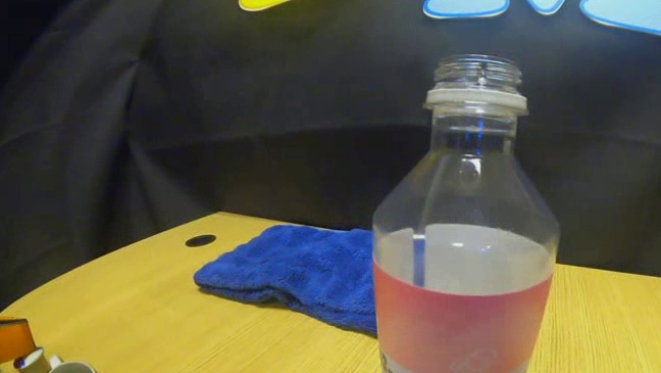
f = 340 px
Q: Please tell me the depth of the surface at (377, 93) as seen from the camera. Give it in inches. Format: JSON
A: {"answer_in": 17.6}
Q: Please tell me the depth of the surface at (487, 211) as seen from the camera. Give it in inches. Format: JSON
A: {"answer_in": 2.9}
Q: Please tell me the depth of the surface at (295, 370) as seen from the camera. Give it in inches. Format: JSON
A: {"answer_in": 7.9}
